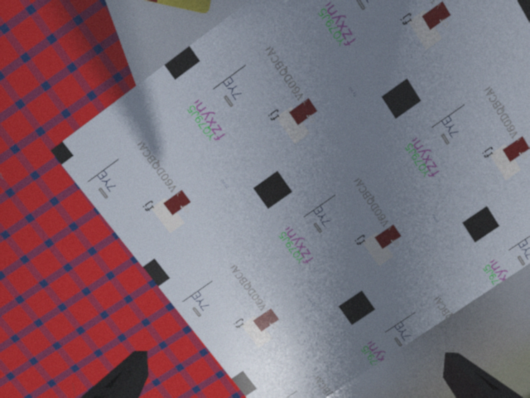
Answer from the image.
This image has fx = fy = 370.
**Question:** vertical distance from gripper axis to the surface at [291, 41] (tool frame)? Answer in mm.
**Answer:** up: 126

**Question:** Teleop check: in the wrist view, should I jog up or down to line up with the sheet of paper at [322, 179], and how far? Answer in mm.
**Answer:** up: 53

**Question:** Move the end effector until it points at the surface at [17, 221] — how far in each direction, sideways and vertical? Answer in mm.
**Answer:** left: 148 / up: 30

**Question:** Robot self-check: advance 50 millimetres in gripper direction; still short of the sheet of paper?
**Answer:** yes

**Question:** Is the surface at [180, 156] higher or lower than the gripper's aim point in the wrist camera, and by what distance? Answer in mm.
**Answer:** up: 66

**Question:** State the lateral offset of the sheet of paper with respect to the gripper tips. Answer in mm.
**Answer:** right: 21

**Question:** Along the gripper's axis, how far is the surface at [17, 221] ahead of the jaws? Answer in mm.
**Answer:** 84

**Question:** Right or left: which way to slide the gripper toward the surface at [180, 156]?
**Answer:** left

